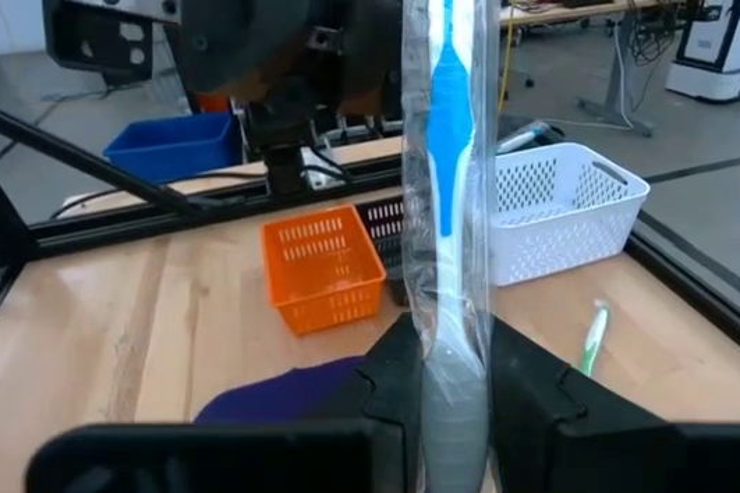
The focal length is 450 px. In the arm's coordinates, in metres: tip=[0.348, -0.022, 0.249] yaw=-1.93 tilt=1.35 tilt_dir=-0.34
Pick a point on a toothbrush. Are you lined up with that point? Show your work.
Toothbrush: at (455, 382)
Where the gripper would land if lowered straight down: (442, 329)
Offset right in the picture ~ 0.001 m
Offset up in the picture ~ -0.022 m
Picture right, in the arm's axes = (cos(yaw), sin(yaw)) = (cos(-1.93), sin(-1.93)) = (-0.352, -0.936)
Picture up, in the arm's axes = (-sin(yaw), cos(yaw)) = (0.936, -0.352)
Move = offset right * picture right + offset up * picture up = 0.001 * (-0.352, -0.936) + (-0.022) * (0.936, -0.352) = (-0.021, 0.007) m
Goal = tip + move = (0.348, -0.022) + (-0.021, 0.007) = (0.327, -0.015) m
Length of the move = sqrt((-0.021)**2 + 0.007**2) = 0.022 m
Lined up (within 0.02 m)? 0.022 >= 0.02, so no
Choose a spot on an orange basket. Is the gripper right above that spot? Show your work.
Orange basket: at (324, 270)
Where the gripper would land if lowered straight down: (442, 329)
Offset right in the picture ~ -0.125 m
Offset up in the picture ~ 0.355 m
Picture right, in the arm's axes = (cos(yaw), sin(yaw)) = (cos(-1.93), sin(-1.93)) = (-0.352, -0.936)
Picture up, in the arm's axes = (-sin(yaw), cos(yaw)) = (0.936, -0.352)
Move = offset right * picture right + offset up * picture up = -0.125 * (-0.352, -0.936) + 0.355 * (0.936, -0.352) = (0.376, -0.008) m
Goal = tip + move = (0.348, -0.022) + (0.376, -0.008) = (0.724, -0.030) m
Length of the move = sqrt(0.376**2 + (-0.008)**2) = 0.376 m
Lined up (within 0.02 m)? 0.376 >= 0.02, so no
